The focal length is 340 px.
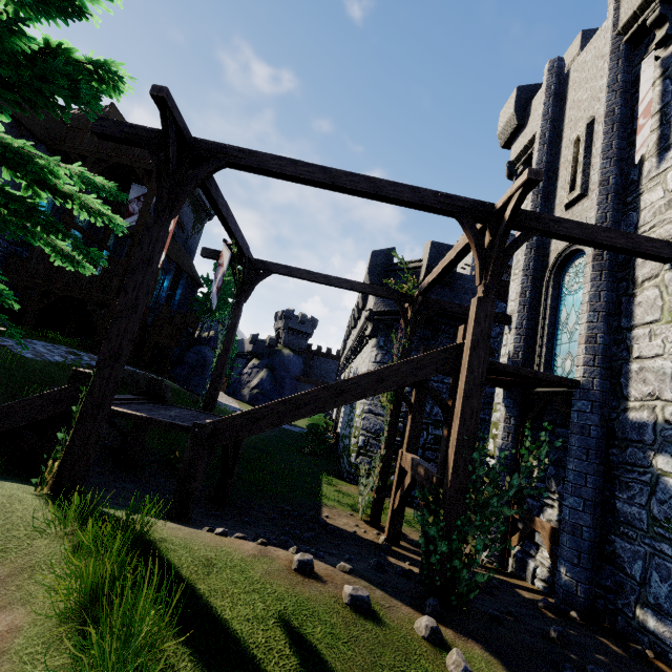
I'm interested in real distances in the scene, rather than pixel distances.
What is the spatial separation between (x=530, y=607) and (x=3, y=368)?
14633 mm

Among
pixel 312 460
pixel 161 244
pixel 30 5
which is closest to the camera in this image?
pixel 30 5

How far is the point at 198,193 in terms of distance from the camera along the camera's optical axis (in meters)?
43.2

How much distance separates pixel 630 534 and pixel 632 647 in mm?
1653

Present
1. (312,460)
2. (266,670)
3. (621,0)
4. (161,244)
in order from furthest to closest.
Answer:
(312,460) > (621,0) > (161,244) > (266,670)

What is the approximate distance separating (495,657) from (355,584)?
5.97ft

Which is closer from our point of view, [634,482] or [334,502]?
[634,482]

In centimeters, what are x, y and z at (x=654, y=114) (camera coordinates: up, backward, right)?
(503, -764, 725)

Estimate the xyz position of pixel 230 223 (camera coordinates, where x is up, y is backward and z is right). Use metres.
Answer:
(3.07, -9.13, -2.87)

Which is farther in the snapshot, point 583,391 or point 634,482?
point 583,391

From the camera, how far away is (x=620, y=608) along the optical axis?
596 centimetres

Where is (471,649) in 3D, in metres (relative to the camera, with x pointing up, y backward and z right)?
(-3.84, -4.12, 1.67)

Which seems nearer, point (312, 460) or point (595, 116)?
point (595, 116)

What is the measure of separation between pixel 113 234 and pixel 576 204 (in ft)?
98.8

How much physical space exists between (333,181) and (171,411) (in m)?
6.74

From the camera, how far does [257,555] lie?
442 cm

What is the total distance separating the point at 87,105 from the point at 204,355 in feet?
122

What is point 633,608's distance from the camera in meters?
5.73

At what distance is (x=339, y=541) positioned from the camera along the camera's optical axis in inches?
335

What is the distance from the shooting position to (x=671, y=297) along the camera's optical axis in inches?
248

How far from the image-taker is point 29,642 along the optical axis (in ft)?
9.12

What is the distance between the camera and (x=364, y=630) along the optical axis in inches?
147

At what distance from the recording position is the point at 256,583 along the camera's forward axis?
12.5 feet
